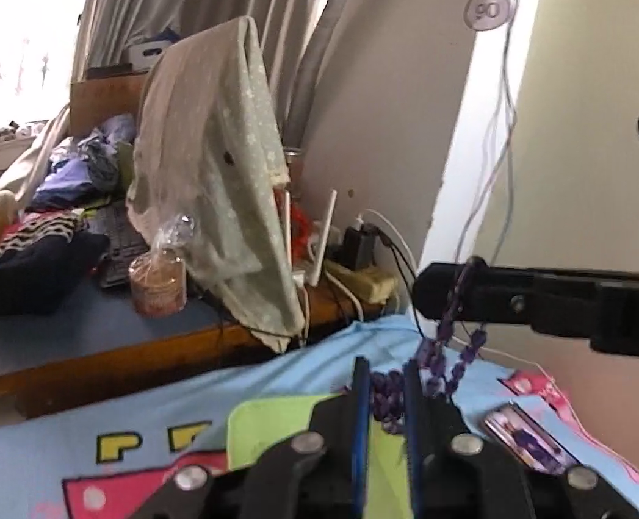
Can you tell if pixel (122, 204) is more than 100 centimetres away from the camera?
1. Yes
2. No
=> 2
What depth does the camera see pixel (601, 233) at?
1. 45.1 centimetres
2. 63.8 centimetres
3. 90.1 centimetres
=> 1
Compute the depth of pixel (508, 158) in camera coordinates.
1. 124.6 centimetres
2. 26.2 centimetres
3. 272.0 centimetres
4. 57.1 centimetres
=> 4
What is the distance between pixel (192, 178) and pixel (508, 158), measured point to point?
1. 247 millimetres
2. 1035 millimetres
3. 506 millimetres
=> 3
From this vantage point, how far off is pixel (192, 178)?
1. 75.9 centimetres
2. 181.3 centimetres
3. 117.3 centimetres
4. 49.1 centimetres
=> 4
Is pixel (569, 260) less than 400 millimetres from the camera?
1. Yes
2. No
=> 2
